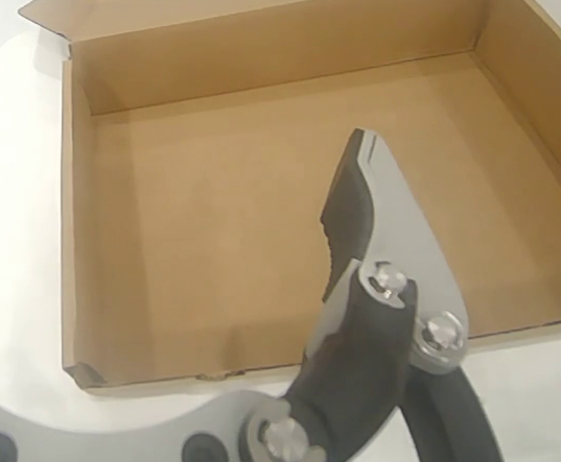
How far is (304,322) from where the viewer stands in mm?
325

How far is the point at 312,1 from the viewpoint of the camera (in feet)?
1.192

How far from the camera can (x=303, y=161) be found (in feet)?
1.231

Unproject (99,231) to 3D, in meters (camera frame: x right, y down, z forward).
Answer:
(-0.119, 0.004, 0.335)

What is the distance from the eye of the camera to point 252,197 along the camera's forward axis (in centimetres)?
35.9

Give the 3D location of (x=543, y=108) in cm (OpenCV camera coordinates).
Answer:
(16.9, -8.2, 38.0)

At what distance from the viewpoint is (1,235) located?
331 mm

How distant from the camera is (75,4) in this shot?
41.9 centimetres

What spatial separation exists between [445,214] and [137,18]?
26.0 centimetres

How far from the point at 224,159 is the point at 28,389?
19.9cm

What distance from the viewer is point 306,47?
15.30 inches

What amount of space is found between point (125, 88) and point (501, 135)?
266mm

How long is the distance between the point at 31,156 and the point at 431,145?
0.962 feet

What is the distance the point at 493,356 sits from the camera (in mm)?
328

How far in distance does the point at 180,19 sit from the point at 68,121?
123 mm

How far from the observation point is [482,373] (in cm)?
32.4

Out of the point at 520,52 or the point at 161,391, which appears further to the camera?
the point at 520,52

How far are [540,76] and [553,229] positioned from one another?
3.91 inches

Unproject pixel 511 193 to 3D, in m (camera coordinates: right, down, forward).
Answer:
(0.141, -0.026, 0.372)
